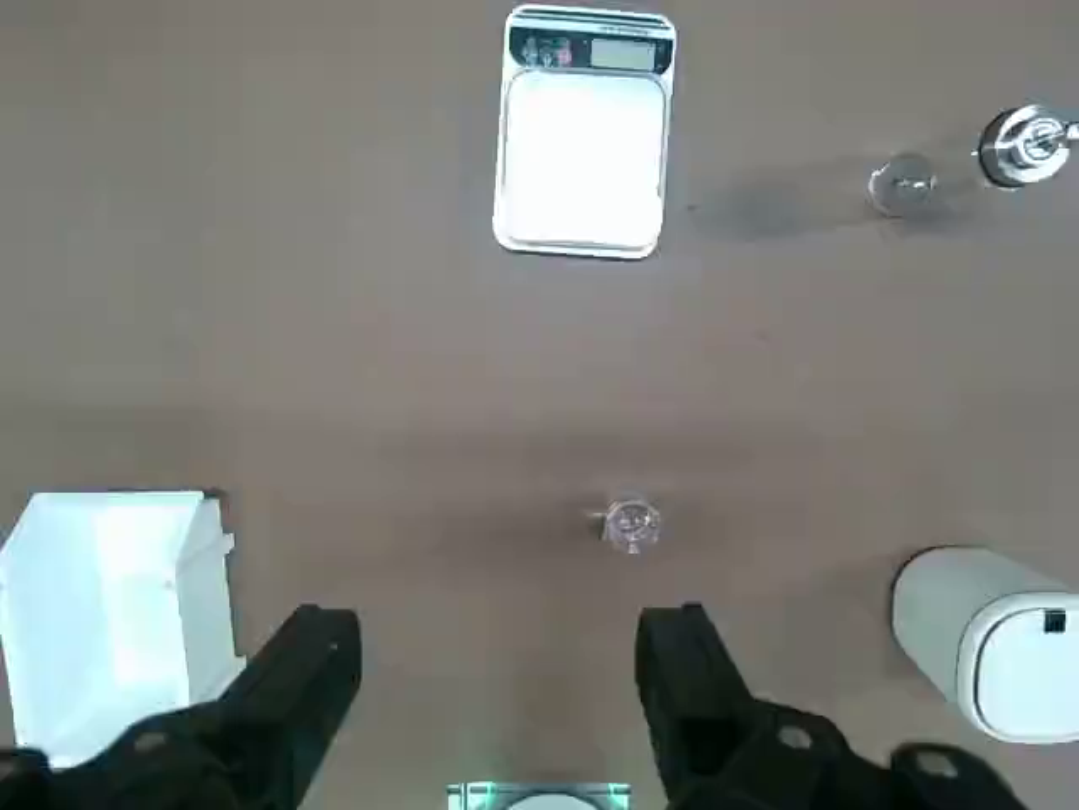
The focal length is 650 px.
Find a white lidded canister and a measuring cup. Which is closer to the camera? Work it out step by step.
White lidded canister: at (987, 642), depth ≈ 53.2 cm
Measuring cup: at (628, 525), depth ≈ 65.5 cm
Comparison: 53.2 < 65.5
Closer: white lidded canister
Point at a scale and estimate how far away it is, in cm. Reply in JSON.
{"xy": [585, 142], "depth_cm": 55.9}
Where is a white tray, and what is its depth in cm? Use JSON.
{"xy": [110, 616], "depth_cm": 66.3}
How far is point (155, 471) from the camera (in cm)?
64.2
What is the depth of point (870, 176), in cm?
59.6
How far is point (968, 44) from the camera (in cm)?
57.7
